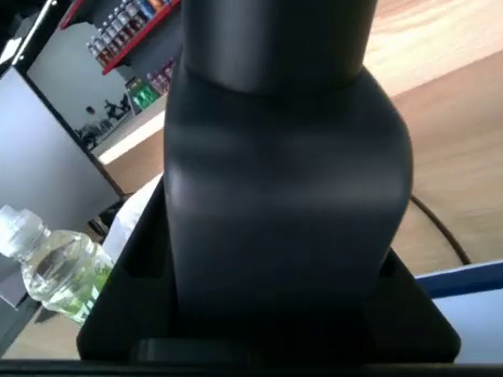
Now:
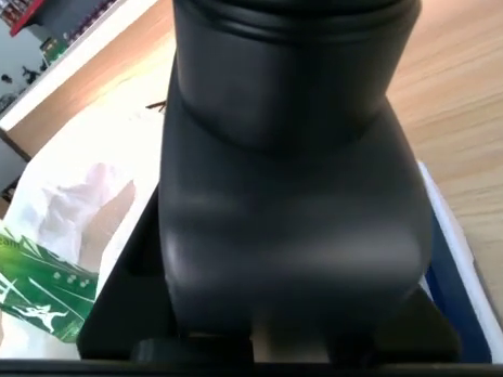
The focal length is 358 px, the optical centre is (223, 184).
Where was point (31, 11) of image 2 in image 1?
[123, 54]
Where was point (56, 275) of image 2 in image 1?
hidden
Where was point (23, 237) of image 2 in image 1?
hidden
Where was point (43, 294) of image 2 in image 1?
hidden
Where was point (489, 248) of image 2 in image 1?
out of view
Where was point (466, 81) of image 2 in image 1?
out of view
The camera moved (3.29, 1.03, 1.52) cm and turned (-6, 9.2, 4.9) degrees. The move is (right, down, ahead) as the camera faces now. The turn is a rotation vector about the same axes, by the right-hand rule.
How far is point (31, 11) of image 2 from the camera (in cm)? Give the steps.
Same point in image 1: (123, 54)
Lens distortion: small
With the camera's turn undone = (123, 54) rotated by (6, -9.2, -4.9) degrees = (37, 12)
Parallax in x = 37 − 31 = 6 px, too small to triangulate
Depth ≈ 215.2 cm
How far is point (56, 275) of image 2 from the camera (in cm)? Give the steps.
Same point in image 1: hidden, so can't triangulate
Depth ≈ 30.4 cm
